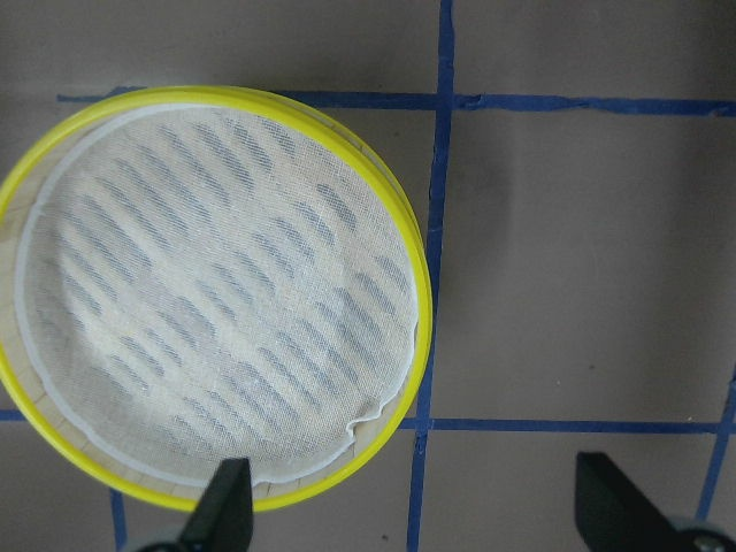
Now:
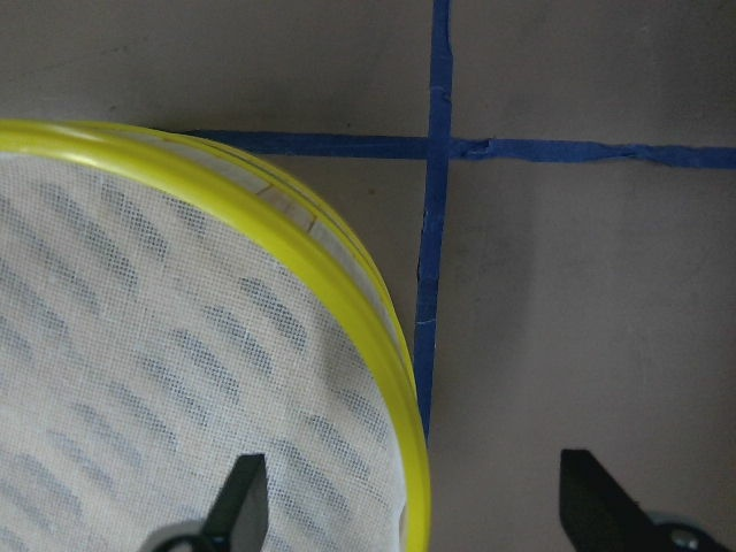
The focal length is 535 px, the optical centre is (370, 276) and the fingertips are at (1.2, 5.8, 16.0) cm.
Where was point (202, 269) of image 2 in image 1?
[293, 178]
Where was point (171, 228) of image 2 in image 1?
[275, 152]
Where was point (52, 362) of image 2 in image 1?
[201, 237]
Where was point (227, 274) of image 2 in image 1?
[308, 181]
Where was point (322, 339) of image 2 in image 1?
[366, 223]
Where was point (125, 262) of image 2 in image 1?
[247, 174]
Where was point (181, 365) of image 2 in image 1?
[279, 239]
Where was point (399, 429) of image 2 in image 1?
[415, 273]
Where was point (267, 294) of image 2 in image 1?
[332, 194]
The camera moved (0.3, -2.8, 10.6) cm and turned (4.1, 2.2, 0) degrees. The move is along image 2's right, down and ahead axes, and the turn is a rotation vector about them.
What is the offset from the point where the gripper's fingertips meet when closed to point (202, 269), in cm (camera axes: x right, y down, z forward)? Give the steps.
In image 1: (293, 178)
Lens distortion: small
Corrected for the turn = (293, 178) rotated by (-4.1, -2.2, 0) degrees = (273, 217)
Parallax in x = 273 - 202 = 71 px
Pixels from centre = 273 - 370 = -97 px
Depth = (focal length · move right - pixels from centre · move ahead) / parallax = (535 · 0.3 - (-97) · 10.6) / 71 = (160.5 - (-1028.2)) / 71 = 1188.7 / 71 = 16.7 cm
Right of the camera = (x - centre x) · depth / focal length = (202 - 370) · 16.7 / 535 = -5.2 cm
Down from the camera = (y - centre y) · depth / focal length = (269 - 276) · 16.7 / 535 = -0.2 cm
From the fingertips = (right, down, depth) - fingertips = (-5.2, -0.2, 16.7) - (1.2, 5.8, 16.0) = (-6.4, -6.0, 0.7) cm
Between the fingers? no
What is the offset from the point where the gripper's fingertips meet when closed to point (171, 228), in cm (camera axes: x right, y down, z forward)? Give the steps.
In image 1: (275, 152)
Lens distortion: small
Corrected for the turn = (275, 152) rotated by (-4.1, -2.2, 0) degrees = (255, 191)
Parallax in x = 255 - 171 = 84 px
Pixels from centre = 255 - 370 = -115 px
Depth = (focal length · move right - pixels from centre · move ahead) / parallax = (535 · 0.3 - (-115) · 10.6) / 84 = (160.5 - (-1219)) / 84 = 1379.5 / 84 = 16.4 cm
Right of the camera = (x - centre x) · depth / focal length = (171 - 370) · 16.4 / 535 = -6.1 cm
Down from the camera = (y - centre y) · depth / focal length = (228 - 276) · 16.4 / 535 = -1.5 cm
From the fingertips = (right, down, depth) - fingertips = (-6.1, -1.5, 16.4) - (1.2, 5.8, 16.0) = (-7.3, -7.3, 0.4) cm
Between the fingers? no
